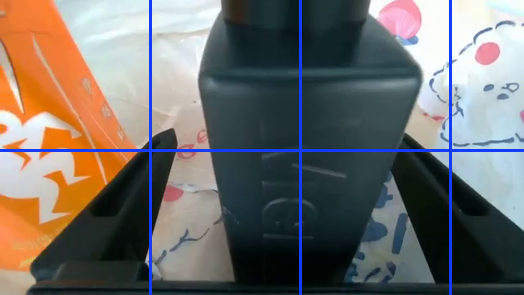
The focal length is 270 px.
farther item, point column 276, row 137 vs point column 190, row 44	Point column 190, row 44.
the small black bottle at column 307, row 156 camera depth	5.3cm.
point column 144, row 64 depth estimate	22.4cm.
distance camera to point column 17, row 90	6.9cm.
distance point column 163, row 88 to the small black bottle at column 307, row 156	19.8cm.
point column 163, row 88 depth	22.2cm.
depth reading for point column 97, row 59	21.3cm.
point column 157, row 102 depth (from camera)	21.3cm.
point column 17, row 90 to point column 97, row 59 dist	16.9cm.
